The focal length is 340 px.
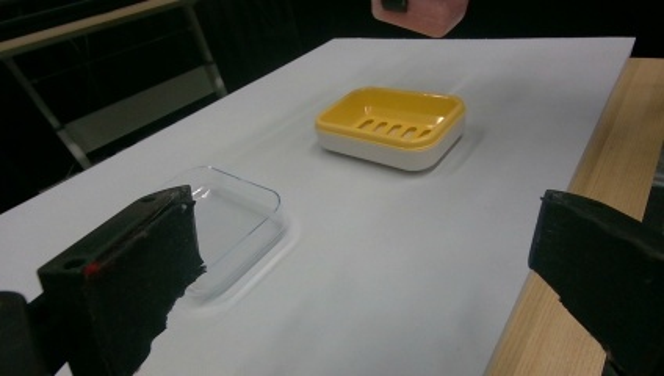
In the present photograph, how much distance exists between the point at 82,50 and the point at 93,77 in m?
0.114

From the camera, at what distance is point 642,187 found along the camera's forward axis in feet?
0.790

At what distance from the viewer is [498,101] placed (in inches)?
14.77

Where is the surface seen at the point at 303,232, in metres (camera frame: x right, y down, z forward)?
(-0.023, 0.035, 0.270)

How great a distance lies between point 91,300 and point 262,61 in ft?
7.108

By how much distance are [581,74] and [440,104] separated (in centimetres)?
19.8

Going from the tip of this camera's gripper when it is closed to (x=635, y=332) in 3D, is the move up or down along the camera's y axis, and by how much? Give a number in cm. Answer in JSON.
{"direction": "down", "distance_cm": 1.9}

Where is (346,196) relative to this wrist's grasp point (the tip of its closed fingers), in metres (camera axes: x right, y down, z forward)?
(0.003, 0.000, 0.182)

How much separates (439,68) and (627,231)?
0.471 metres

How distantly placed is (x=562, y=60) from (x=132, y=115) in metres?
1.819

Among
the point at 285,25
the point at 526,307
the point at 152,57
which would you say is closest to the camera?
the point at 526,307

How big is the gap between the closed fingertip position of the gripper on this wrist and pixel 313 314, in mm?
121

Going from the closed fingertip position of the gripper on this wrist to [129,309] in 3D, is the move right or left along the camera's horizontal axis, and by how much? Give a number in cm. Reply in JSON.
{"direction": "left", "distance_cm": 4.7}

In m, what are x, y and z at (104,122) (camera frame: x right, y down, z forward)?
(-1.089, -0.312, 1.611)

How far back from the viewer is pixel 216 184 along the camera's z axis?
0.336 meters

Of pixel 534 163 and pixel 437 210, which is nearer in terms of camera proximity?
pixel 437 210

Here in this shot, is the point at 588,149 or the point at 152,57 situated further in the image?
the point at 152,57

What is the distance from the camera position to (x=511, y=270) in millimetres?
206

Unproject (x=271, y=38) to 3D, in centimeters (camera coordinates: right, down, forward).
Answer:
(-35.8, -88.8, 200.6)

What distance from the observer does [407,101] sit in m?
0.352

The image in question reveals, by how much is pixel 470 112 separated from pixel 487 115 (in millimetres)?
19

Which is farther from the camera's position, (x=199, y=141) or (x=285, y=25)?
(x=285, y=25)

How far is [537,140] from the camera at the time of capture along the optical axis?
0.304 meters

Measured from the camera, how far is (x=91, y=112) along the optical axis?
1.572 meters

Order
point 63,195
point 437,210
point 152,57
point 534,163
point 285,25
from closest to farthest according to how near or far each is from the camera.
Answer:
point 437,210, point 534,163, point 63,195, point 152,57, point 285,25

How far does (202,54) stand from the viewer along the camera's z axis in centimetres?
180.8

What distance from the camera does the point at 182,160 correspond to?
0.415 meters
